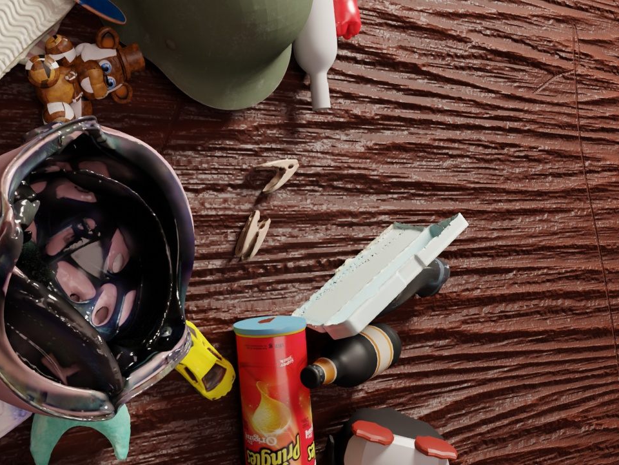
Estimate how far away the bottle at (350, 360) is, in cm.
66.9
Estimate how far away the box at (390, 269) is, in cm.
68.7
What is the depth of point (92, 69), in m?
0.536
